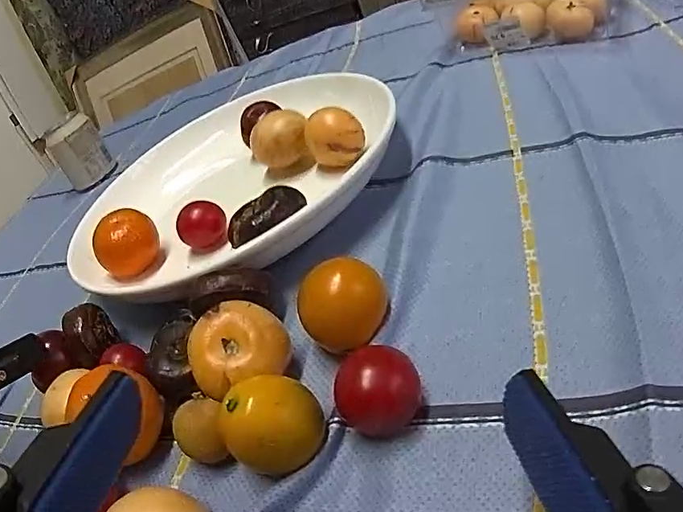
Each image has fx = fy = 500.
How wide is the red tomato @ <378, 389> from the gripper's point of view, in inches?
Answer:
1.2 inches
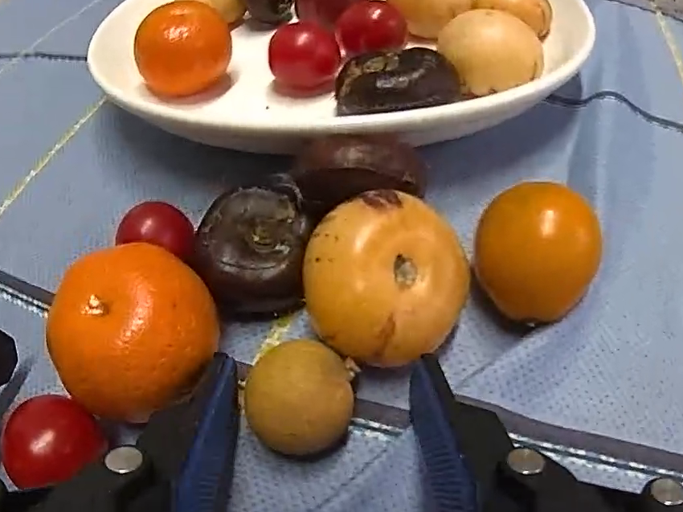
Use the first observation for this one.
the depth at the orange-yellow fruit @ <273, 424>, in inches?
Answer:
Looks like 6.3 inches.
